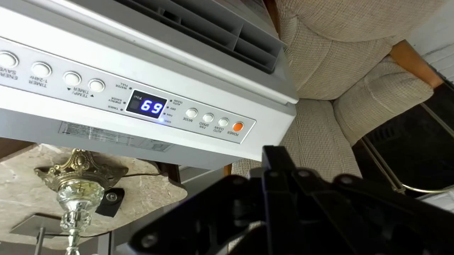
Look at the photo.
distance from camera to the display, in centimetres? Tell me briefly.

Roughly 30.7 centimeters from the viewpoint.

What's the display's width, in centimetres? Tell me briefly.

Close to 3.8 centimeters.

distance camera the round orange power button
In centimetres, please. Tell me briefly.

Roughly 37.9 centimeters.

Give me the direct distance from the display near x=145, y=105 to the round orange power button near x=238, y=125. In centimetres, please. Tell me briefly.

13.5 centimeters or so.

